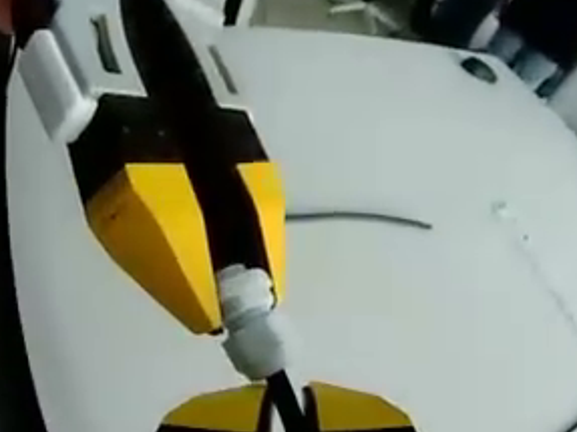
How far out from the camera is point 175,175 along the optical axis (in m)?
0.111

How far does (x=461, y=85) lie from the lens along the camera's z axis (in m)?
0.819

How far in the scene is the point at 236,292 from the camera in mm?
120

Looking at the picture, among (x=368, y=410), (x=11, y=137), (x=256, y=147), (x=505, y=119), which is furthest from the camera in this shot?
(x=505, y=119)

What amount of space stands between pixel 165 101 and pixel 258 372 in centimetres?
9.5

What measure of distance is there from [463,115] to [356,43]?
0.805 ft

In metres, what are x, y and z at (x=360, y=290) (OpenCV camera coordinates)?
(0.068, 0.070, 0.391)

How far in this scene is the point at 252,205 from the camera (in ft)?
0.426

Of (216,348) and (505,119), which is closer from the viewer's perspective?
(216,348)

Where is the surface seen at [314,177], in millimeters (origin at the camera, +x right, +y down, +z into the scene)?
(29, -42, 471)

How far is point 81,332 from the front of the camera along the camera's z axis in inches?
10.92

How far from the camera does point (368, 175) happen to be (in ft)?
1.660

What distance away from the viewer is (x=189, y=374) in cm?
28.9

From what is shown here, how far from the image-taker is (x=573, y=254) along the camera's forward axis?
1.850 ft

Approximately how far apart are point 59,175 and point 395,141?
428 millimetres

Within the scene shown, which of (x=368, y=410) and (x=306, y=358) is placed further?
(x=306, y=358)

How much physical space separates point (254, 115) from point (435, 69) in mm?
510

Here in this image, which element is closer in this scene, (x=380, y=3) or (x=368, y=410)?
(x=368, y=410)

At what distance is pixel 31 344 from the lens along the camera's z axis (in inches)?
10.07

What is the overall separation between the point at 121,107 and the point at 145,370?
0.230 metres

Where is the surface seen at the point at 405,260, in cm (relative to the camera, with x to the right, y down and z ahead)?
(12.2, 4.8, 43.5)

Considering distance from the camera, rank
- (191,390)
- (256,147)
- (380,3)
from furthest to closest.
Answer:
1. (380,3)
2. (191,390)
3. (256,147)

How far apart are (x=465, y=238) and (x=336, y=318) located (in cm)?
22.6
